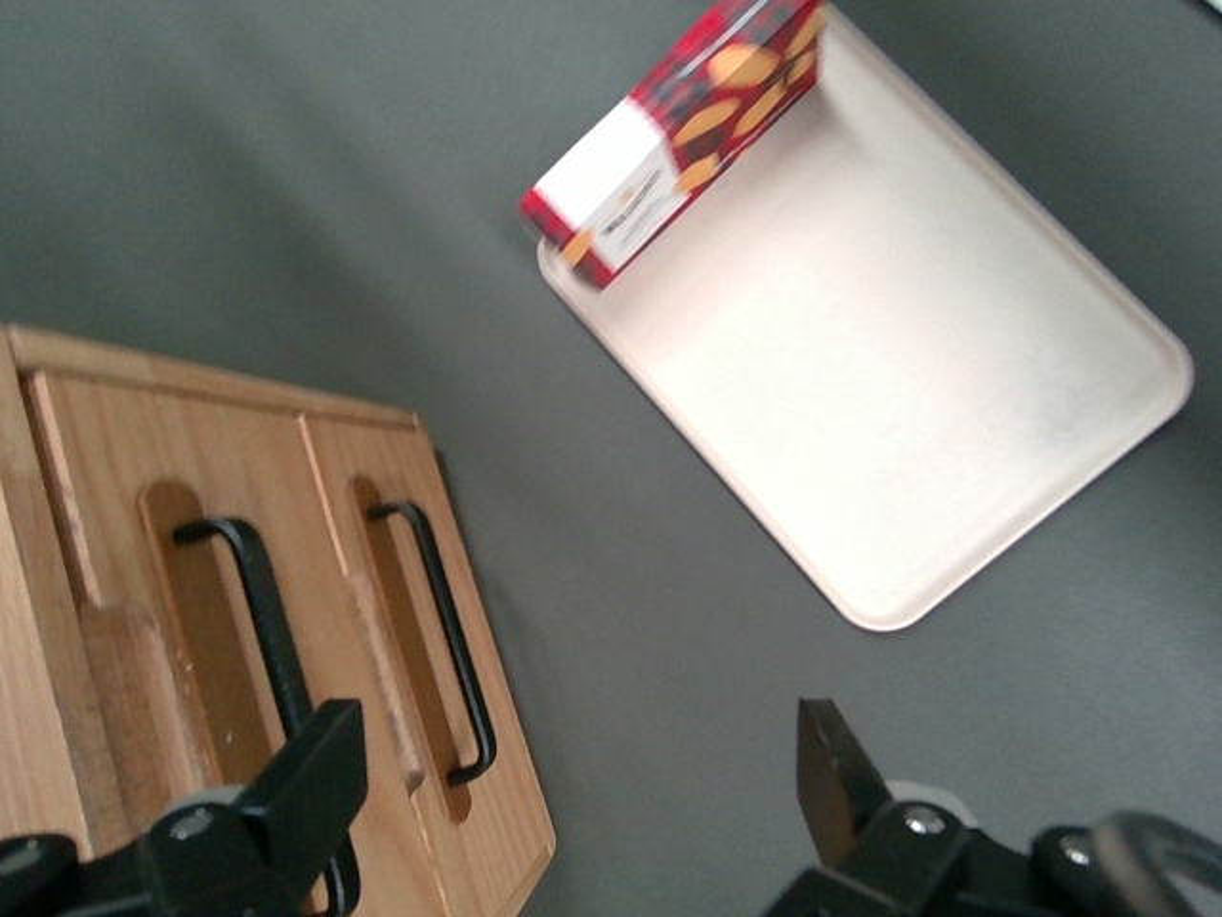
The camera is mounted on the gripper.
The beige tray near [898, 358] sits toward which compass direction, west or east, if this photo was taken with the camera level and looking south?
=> west
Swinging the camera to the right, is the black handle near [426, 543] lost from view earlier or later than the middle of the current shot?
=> earlier
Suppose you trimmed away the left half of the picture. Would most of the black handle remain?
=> no
